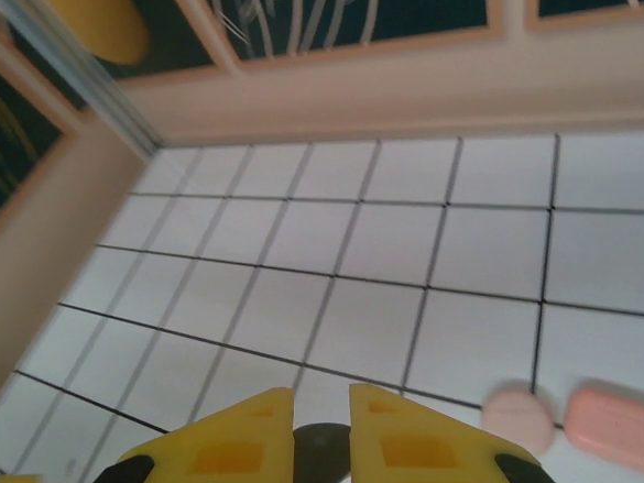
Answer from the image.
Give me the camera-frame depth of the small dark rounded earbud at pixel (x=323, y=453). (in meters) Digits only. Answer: 0.091
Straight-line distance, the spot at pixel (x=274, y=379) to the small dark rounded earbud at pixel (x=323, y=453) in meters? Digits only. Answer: 0.348
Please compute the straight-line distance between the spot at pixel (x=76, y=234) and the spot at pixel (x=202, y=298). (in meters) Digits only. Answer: 0.312
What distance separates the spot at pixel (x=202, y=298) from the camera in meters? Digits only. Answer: 0.516
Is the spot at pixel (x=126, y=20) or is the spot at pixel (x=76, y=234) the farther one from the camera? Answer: spot at pixel (x=76, y=234)
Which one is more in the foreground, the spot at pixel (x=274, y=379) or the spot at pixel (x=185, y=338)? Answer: spot at pixel (x=274, y=379)
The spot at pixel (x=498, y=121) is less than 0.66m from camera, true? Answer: yes
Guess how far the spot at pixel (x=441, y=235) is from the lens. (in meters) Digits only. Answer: 0.447
